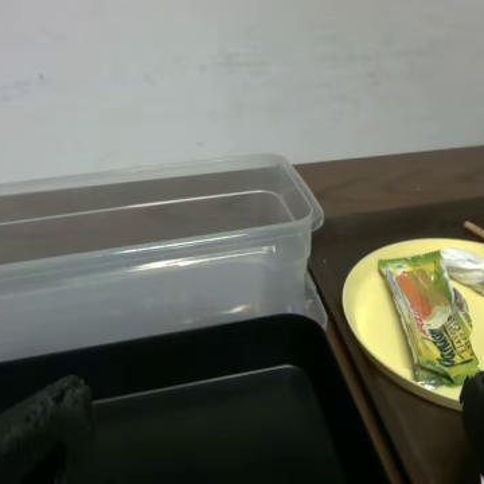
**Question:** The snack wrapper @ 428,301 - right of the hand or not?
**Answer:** yes

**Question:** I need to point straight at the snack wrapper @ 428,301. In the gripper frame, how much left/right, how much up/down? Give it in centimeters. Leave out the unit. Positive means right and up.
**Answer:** [12.2, -12.3]

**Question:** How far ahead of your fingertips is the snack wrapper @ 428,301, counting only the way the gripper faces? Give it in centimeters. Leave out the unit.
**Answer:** 22.2

